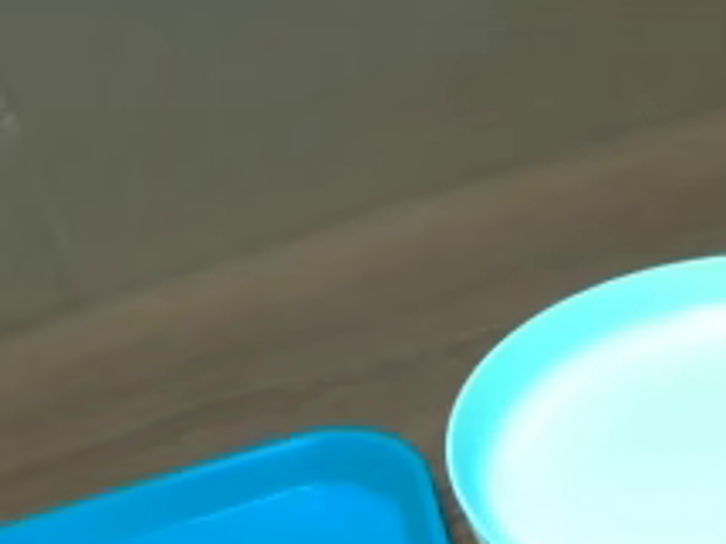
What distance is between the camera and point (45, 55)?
1.935ft

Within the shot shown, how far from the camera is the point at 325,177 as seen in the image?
62.9 cm

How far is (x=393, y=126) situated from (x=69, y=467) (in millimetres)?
261

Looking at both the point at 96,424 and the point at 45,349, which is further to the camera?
the point at 45,349

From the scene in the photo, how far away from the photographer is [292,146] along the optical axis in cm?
62.1

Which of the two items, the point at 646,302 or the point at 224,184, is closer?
the point at 646,302

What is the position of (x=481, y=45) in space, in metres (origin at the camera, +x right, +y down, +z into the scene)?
(0.064, -0.124, 0.602)

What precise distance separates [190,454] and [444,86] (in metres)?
0.259

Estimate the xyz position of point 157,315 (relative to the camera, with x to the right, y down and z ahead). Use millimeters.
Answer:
(-114, 24, 599)

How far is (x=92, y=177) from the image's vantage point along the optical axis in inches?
24.45

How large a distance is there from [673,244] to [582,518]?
0.177 metres

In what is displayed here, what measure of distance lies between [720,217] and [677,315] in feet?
0.334

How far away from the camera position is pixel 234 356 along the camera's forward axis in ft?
1.736

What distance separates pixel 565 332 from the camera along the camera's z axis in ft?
1.352

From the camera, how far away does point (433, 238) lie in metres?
0.575

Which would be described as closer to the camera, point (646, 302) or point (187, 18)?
point (646, 302)

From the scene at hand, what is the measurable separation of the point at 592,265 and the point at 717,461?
151 mm

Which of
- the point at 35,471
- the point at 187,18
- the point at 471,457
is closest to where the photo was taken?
the point at 471,457

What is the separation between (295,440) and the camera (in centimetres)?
42.5

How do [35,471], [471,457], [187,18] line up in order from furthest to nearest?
[187,18]
[35,471]
[471,457]

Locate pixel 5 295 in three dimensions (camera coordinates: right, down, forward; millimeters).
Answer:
(-216, 14, 649)

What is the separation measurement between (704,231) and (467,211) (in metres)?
0.133

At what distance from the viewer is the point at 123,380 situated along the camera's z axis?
1.784 feet
